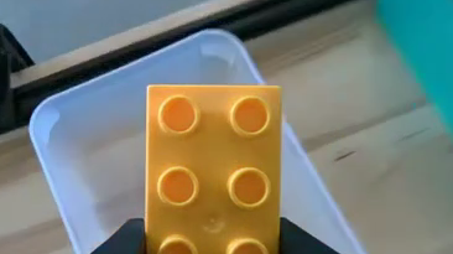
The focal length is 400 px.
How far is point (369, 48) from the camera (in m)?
0.291
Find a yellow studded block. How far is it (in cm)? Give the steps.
Pixel: (214, 155)
Edges: (145, 219), (280, 220)
Span in pixels = √((280 - 145)² + (220 - 219)²) = 135 px
True span ≈ 3.0 cm
Distance from the camera = focal length · true span / span in pixels = 400 · 3.0 / 135 = 8.9 cm
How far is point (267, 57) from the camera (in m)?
0.294
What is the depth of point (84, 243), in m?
0.259
